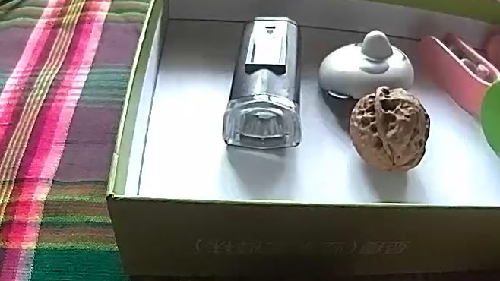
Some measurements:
Carrying the walnut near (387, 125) to the green box near (193, 204) means a horizontal move to the left in the frame.
the depth move for the green box near (193, 204) to reach the walnut, relative to the camera, is farther
Considering only the image's vertical axis, the way the walnut lies from the green box near (193, 204) is up.
